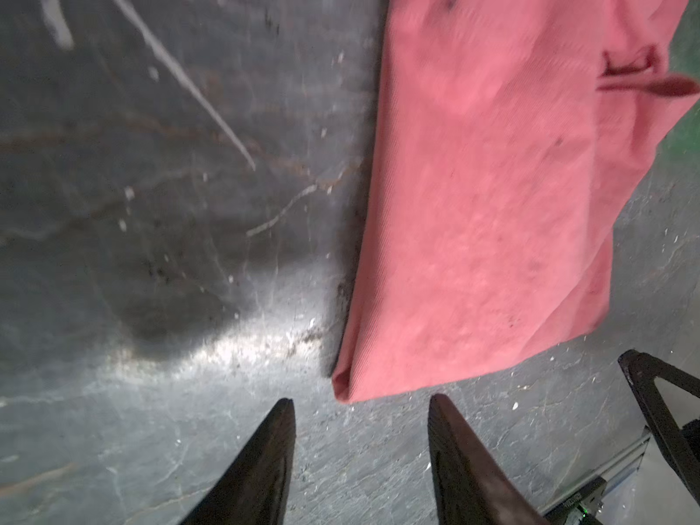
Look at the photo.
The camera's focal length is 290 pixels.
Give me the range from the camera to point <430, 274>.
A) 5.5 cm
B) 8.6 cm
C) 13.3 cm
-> C
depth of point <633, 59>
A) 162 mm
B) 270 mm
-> A
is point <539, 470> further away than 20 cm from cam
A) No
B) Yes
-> B
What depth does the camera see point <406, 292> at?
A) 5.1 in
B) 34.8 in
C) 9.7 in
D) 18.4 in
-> A
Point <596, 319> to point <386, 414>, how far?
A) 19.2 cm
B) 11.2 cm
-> A
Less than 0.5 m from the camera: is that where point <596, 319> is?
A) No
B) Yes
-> B
